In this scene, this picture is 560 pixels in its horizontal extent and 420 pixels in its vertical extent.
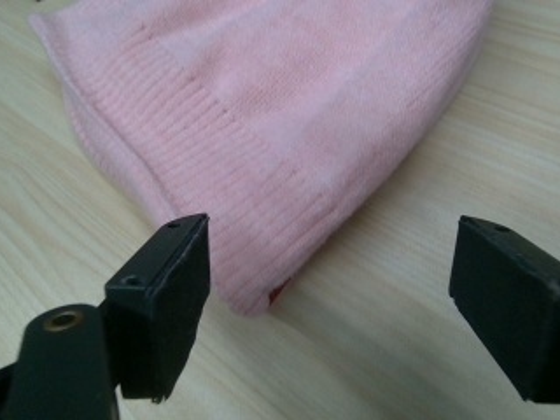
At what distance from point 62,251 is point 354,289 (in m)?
0.122

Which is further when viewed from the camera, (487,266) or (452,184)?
(452,184)

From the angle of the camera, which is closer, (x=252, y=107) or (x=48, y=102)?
(x=252, y=107)

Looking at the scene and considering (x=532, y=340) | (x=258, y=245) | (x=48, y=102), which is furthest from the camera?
(x=48, y=102)

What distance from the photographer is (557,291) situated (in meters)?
0.063

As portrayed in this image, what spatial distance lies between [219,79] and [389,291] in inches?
4.27

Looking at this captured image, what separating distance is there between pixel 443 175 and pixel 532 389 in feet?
0.296

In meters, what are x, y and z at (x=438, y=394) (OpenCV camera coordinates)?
(0.048, 0.056, 0.113)

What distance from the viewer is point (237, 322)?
0.135m

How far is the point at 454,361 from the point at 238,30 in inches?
5.98

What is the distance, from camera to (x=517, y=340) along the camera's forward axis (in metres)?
0.072

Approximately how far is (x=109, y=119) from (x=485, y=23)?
0.506 feet

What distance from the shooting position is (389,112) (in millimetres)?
127

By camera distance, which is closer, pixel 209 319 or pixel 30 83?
pixel 209 319

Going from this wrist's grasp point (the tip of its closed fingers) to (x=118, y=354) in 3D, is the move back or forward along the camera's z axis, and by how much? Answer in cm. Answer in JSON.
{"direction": "back", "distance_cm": 4.3}

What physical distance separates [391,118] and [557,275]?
0.075 m

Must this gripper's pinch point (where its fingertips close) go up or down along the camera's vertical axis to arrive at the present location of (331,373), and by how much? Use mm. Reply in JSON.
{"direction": "down", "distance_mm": 44}

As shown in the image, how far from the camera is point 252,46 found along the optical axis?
0.160m

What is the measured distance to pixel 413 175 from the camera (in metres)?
0.146

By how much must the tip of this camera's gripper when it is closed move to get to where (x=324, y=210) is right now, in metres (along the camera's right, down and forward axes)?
(0.001, -0.008, 0.009)

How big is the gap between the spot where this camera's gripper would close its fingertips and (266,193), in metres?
0.028

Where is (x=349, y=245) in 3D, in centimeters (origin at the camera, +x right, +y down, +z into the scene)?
(2.6, 1.3, 13.9)

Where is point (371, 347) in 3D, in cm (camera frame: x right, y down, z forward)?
(3.0, 4.5, 12.2)

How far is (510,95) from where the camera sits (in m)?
0.154

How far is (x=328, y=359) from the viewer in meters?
0.123

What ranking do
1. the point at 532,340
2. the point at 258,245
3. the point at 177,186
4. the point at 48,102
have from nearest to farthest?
the point at 532,340 < the point at 258,245 < the point at 177,186 < the point at 48,102

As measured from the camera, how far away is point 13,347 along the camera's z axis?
0.147 metres
